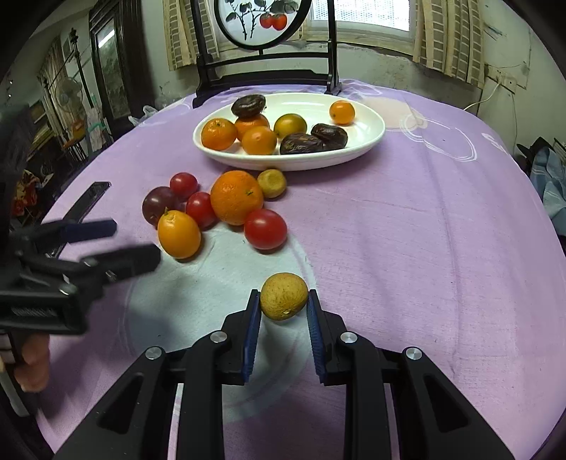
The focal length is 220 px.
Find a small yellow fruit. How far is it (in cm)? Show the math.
Pixel: (271, 182)
Endpoints: (266, 170), (279, 196)
Size in pixels = sqrt((279 - 266)^2 + (196 - 170)^2) = 29 px
Real size: about 2.6 cm
Depth = focal length * real size / size in pixels = 220 * 2.6 / 29 = 19.7 cm
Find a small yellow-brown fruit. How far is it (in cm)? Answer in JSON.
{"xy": [284, 295], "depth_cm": 10.7}
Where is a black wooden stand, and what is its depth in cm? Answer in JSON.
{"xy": [265, 74], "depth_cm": 41.8}
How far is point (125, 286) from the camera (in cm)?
15.2
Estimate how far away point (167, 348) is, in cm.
12.0
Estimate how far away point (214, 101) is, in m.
0.45
